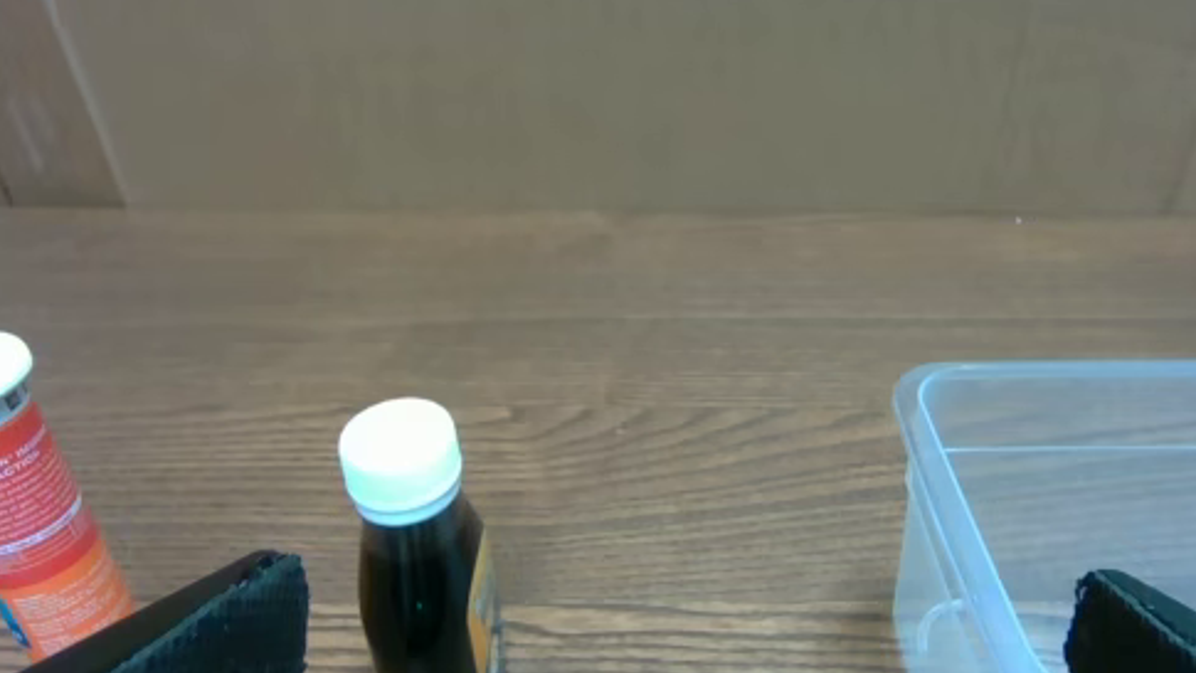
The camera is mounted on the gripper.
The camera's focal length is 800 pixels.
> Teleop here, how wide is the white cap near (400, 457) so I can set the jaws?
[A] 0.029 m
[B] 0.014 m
[A]
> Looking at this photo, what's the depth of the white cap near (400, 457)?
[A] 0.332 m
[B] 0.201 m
[B]
